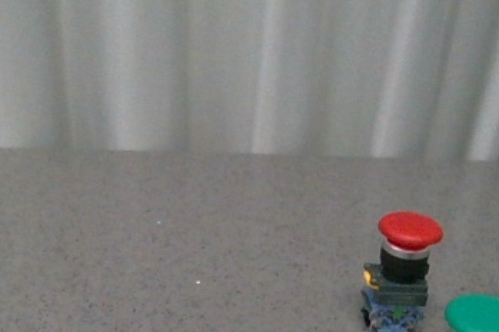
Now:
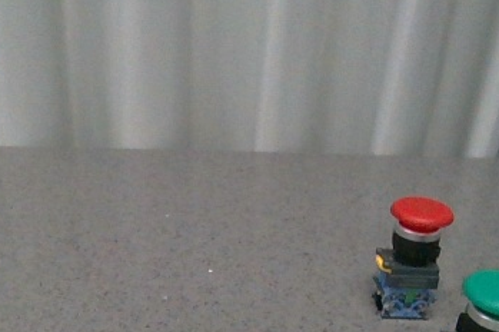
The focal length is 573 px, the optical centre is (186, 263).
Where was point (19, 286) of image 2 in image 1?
[5, 298]
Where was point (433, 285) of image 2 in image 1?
[422, 302]
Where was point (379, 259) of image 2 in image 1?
[367, 275]
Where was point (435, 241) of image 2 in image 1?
[423, 258]
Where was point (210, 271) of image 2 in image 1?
[198, 282]
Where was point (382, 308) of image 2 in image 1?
[370, 324]
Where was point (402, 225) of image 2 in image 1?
[390, 242]
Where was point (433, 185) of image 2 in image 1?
[432, 190]
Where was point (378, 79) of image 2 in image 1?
[377, 80]
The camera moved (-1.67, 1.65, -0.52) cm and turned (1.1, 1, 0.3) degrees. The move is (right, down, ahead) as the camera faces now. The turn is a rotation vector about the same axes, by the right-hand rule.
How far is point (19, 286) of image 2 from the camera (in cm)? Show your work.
Same point in image 1: (5, 298)
Lens distortion: small
Corrected for the turn = (5, 298) rotated by (-1.1, -1, -0.3) degrees = (-6, 310)
Disparity in x = -6 − 19 = -25 px
Pixels from centre = -6 − 186 = -192 px
Depth = (focal length × move right − pixels from centre × move ahead) ÷ disparity = (573 × (-1.67) − (-192) × (-0.52)) ÷ (-25) = (-956.91 − 99.84) ÷ (-25) = -1056.75 ÷ (-25) = 42.3 cm
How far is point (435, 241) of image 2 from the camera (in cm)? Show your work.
Same point in image 1: (423, 258)
Lens distortion: small
Corrected for the turn = (423, 258) rotated by (-1.1, -1, -0.3) degrees = (411, 268)
Disparity in y = 268 − 241 = 27 px
Pixels from centre = 268 − 263 = 5 px
Depth = (focal length × move down − pixels from centre × move ahead) ÷ disparity = (573 × 1.65 − 5 × (-0.52)) ÷ 27 = (945.45 − (-2.6)) ÷ 27 = 948.05 ÷ 27 = 35.1 cm
